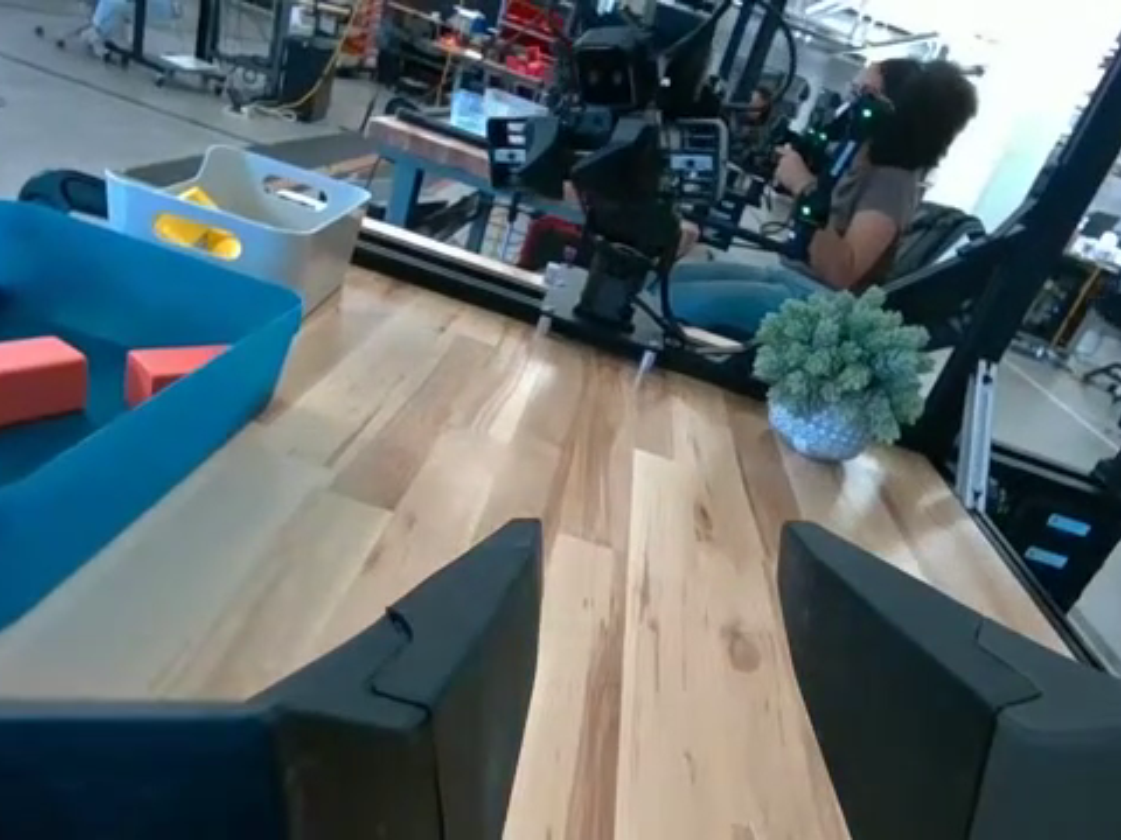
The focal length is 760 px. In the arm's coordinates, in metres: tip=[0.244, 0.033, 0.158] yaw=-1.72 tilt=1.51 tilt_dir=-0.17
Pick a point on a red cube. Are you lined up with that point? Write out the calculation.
Red cube: pixel (17, 381)
Going straight down, the gripper lands: below the image
Error right in the image: about -0.255 m
Error up in the image: about 0.238 m
Image right, in the arm's axes = (cos(yaw), sin(yaw)) = (cos(-1.72), sin(-1.72)) = (-0.149, -0.989)
Image up, in the arm's axes = (-sin(yaw), cos(yaw)) = (0.989, -0.149)
Move = error right * image right + error up * image up = -0.255 * (-0.149, -0.989) + 0.238 * (0.989, -0.149) = (0.273, 0.217) m
New position = tip + move = (0.244, 0.033) + (0.273, 0.217) = (0.517, 0.250) m
Length of the move = sqrt(0.273^2 + 0.217^2) = 0.349 m
Lined up (within 0.02 m)? 0.349 >= 0.02, so no
